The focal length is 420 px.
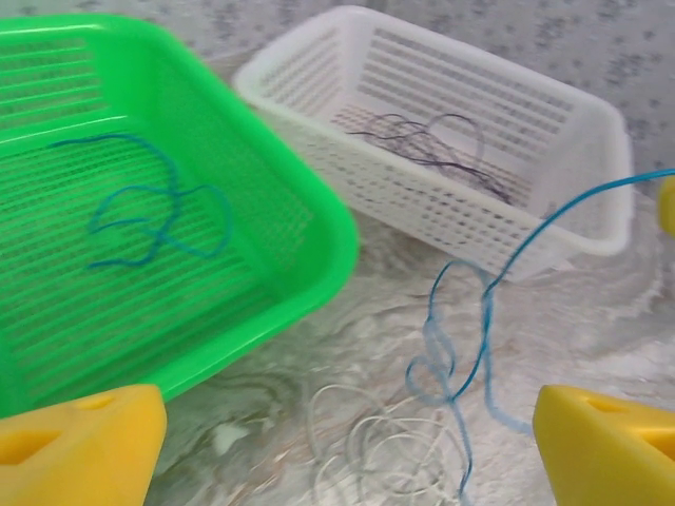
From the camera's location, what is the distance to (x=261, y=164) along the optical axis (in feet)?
1.052

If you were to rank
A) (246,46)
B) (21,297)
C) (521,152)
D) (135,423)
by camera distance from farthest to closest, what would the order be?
(246,46), (521,152), (21,297), (135,423)

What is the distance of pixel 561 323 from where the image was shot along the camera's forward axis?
0.385 m

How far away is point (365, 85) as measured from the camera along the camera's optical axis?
538mm

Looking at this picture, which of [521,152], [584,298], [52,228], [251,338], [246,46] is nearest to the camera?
[251,338]

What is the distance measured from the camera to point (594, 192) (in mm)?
374

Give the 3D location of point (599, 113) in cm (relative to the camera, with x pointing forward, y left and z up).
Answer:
(44.9, -28.2, 15.4)

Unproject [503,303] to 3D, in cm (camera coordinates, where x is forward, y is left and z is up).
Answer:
(38.6, -15.1, -4.6)

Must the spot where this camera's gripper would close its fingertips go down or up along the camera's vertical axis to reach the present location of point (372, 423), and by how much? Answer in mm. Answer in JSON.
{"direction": "down", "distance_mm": 86}

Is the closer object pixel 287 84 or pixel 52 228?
pixel 52 228

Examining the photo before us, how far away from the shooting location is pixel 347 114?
0.525 metres

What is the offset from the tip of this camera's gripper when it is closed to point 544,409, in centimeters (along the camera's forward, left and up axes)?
(-0.3, -4.3, 0.1)

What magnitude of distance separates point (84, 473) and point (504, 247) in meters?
0.340

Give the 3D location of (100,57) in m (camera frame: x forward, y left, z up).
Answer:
(0.399, 0.236, 0.191)

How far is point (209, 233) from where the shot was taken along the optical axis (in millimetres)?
367

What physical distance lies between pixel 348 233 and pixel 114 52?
0.317 meters

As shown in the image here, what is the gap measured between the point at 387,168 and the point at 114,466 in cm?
29.1

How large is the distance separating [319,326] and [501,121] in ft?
1.141

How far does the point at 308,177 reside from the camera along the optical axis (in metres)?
0.298

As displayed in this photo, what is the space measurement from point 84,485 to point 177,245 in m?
0.304

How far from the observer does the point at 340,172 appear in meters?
0.374

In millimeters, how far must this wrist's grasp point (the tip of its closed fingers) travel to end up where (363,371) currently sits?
233

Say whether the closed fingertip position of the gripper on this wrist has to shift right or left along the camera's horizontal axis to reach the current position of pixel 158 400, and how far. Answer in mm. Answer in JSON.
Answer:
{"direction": "left", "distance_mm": 43}

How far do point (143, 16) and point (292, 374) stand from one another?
1.501ft

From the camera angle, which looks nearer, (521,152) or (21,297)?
(21,297)

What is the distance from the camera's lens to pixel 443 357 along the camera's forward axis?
33.9 centimetres

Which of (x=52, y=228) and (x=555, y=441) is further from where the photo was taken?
(x=52, y=228)
